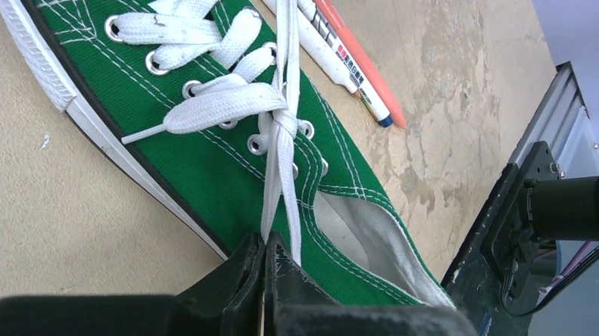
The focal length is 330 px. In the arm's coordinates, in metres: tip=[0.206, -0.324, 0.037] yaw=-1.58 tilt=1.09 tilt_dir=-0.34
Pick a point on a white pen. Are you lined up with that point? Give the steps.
White pen: pixel (312, 42)
Spot straight below the gripper: (265, 239)
Error right in the picture ≈ 0.043 m
Error up in the picture ≈ 0.123 m
Picture right, in the arm's axes = (cos(yaw), sin(yaw)) = (cos(-1.58), sin(-1.58)) = (-0.009, -1.000)
Picture up, in the arm's axes = (-sin(yaw), cos(yaw)) = (1.000, -0.009)
Move = error right × picture right + error up × picture up = 0.043 × (-0.009, -1.000) + 0.123 × (1.000, -0.009) = (0.123, -0.044) m
New position = tip + move = (0.206, -0.324) + (0.123, -0.044) = (0.329, -0.368) m
Distance to move = √(0.123² + (-0.044)²) = 0.131 m
Lined up (within 0.02 m)? 0.131 ≥ 0.02, so no
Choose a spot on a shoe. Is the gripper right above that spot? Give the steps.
Shoe: pixel (172, 76)
Spot straight below the gripper: (265, 239)
Error right in the picture ≈ -0.048 m
Error up in the picture ≈ 0.062 m
Picture right, in the arm's axes = (cos(yaw), sin(yaw)) = (cos(-1.58), sin(-1.58)) = (-0.009, -1.000)
Picture up, in the arm's axes = (-sin(yaw), cos(yaw)) = (1.000, -0.009)
Move = error right × picture right + error up × picture up = -0.048 × (-0.009, -1.000) + 0.062 × (1.000, -0.009) = (0.062, 0.047) m
New position = tip + move = (0.206, -0.324) + (0.062, 0.047) = (0.268, -0.277) m
Distance to move = √(0.062² + 0.047²) = 0.078 m
Lined up (within 0.02 m)? 0.078 ≥ 0.02, so no
